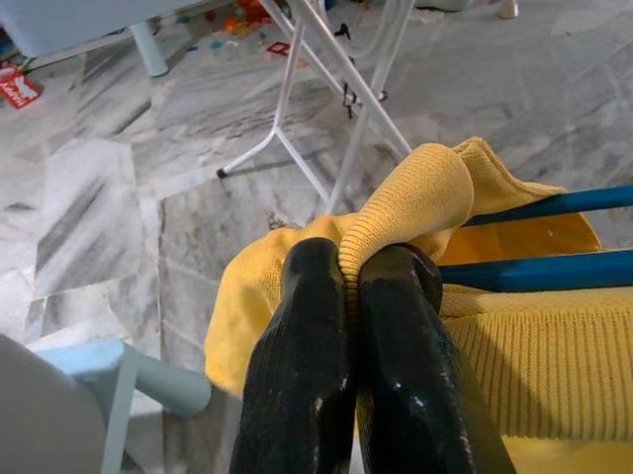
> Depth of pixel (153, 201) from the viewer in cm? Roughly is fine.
112 cm.
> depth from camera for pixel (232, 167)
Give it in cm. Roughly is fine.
113 cm.
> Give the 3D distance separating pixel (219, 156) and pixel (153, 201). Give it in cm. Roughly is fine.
23 cm.
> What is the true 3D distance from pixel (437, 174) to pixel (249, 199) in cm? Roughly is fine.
101 cm.
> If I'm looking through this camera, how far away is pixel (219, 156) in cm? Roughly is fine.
120 cm.
